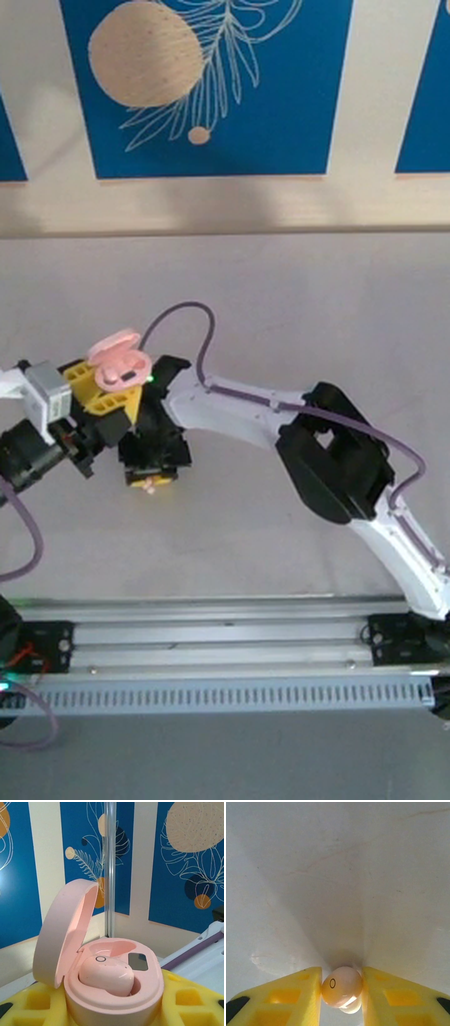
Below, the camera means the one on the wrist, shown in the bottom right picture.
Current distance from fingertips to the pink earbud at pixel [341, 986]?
1.1 centimeters
